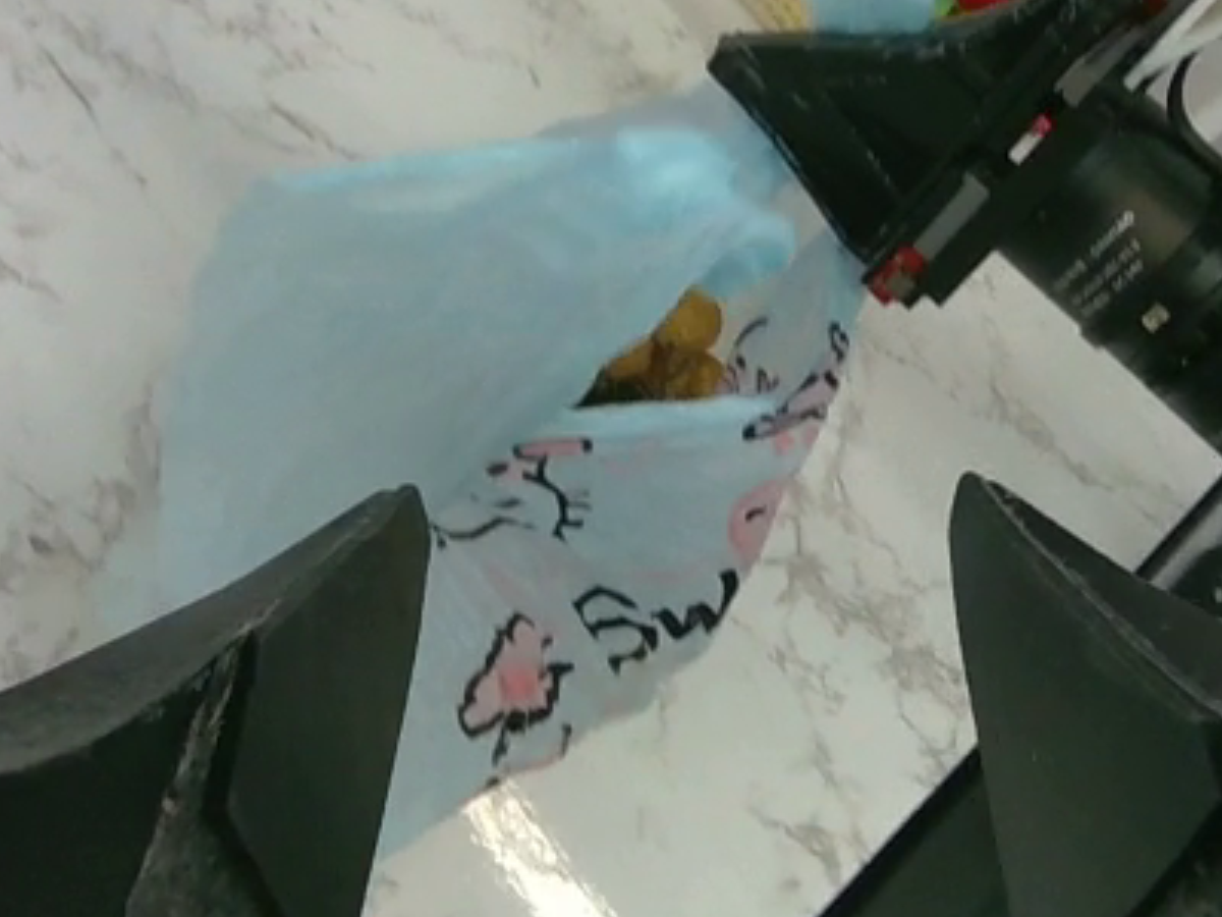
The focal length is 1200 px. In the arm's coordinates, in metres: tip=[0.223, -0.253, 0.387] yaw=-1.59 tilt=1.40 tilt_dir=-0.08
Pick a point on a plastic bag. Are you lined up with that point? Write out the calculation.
Plastic bag: at (404, 319)
Where the gripper would land, going straight down: (433, 784)
Gap right in the picture ≈ -0.027 m
Gap up in the picture ≈ 0.105 m
Picture right, in the arm's axes = (cos(yaw), sin(yaw)) = (cos(-1.59), sin(-1.59)) = (-0.019, -1.000)
Picture up, in the arm's axes = (-sin(yaw), cos(yaw)) = (1.000, -0.019)
Move = gap right × picture right + gap up × picture up = -0.027 × (-0.019, -1.000) + 0.105 × (1.000, -0.019) = (0.106, 0.025) m
Target = tip + move = (0.223, -0.253) + (0.106, 0.025) = (0.329, -0.228) m
Length of the move = √(0.106² + 0.025²) = 0.109 m
Lined up (within 0.02 m)? 0.109 ≥ 0.02, so no
